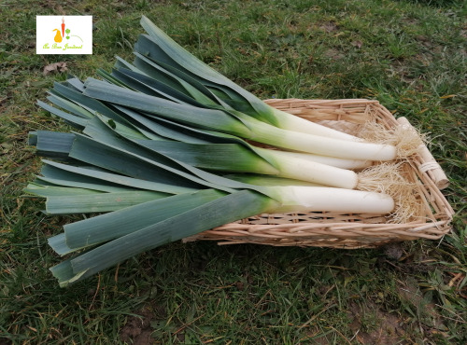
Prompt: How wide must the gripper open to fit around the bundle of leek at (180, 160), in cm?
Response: 29.0 cm

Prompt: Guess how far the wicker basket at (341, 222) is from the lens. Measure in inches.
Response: 29.1 in

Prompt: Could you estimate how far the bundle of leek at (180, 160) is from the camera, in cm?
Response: 71.2 cm

